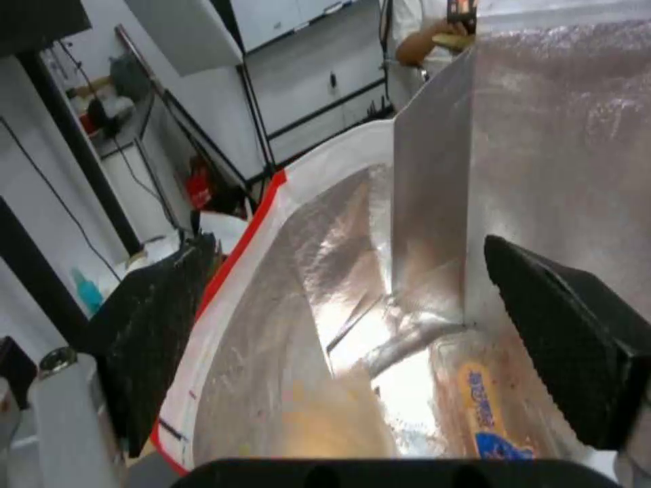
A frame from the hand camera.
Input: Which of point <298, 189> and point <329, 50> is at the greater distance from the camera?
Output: point <329, 50>
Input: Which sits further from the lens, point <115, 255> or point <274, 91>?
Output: point <274, 91>
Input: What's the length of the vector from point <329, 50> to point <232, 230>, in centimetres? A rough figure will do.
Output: 162 centimeters
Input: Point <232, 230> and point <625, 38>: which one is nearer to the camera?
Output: point <625, 38>
